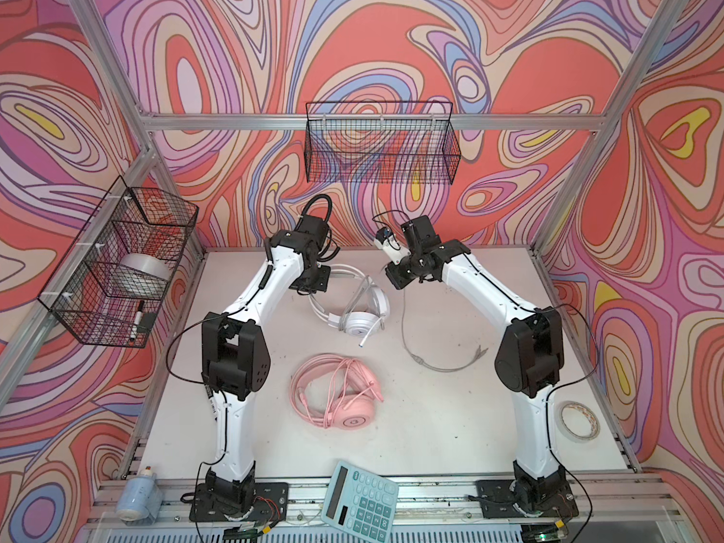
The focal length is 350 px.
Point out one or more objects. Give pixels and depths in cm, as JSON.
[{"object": "pink headphones", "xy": [360, 392], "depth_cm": 77.3}, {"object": "grey tape roll", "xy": [136, 274], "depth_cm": 71.4}]
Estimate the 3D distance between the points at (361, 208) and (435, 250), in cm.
52.5
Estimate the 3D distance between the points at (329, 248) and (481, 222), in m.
0.65
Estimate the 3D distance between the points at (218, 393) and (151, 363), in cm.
52.3
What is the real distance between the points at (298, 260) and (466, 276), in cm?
30.9
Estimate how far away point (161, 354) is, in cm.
102.3
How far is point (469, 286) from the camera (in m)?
0.64
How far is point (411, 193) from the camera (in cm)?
113.4
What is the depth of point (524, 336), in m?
0.54
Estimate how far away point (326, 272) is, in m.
0.86
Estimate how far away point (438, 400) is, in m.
0.90
